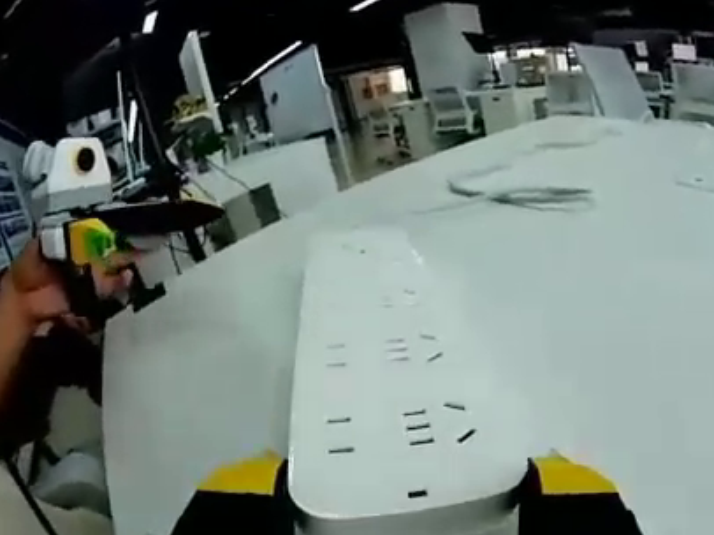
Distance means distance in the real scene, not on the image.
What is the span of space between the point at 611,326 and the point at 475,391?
0.109 metres

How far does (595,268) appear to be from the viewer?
21.4 centimetres

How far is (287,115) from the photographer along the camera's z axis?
8.668ft

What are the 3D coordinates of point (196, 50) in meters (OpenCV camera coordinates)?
(-1.504, -1.952, 2.700)

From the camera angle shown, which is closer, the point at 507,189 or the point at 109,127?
the point at 507,189

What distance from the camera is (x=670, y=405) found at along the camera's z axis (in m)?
0.106

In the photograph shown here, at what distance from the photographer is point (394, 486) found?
8.2 cm

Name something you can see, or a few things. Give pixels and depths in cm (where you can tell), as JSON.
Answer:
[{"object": "white power strip", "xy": [386, 377], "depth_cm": 12.4}, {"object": "white table", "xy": [690, 342], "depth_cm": 12.9}, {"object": "cable", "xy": [523, 196]}]

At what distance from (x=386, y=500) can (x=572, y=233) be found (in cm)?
26.9

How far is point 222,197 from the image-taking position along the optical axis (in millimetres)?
1791

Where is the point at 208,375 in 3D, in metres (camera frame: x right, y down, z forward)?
(-0.103, 0.071, 0.231)

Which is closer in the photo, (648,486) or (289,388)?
(648,486)

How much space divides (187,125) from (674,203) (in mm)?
3457

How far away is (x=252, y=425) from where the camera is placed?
0.584 feet

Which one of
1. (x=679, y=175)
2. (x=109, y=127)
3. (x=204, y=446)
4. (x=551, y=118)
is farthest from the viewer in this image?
(x=109, y=127)

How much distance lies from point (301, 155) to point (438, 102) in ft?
7.902

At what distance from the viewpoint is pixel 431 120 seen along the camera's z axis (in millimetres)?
3912

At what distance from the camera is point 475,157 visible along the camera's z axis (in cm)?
58.5
